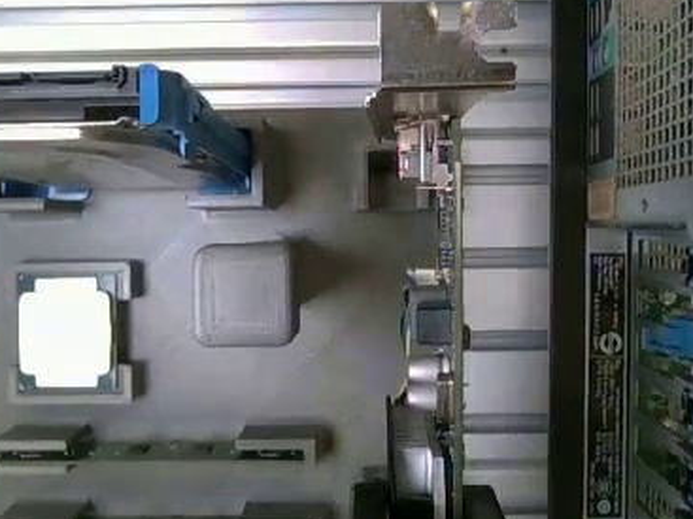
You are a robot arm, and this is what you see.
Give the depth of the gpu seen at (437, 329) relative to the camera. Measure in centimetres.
Depth: 13.6 cm.

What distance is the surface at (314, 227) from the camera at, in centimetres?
35.2 cm, roughly.

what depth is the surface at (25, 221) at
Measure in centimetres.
That's 35.6 cm.

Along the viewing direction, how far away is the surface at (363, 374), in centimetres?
35.3 cm.

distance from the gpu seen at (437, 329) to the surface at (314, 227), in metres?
roughly 0.220 m

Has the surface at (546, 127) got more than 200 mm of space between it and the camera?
yes

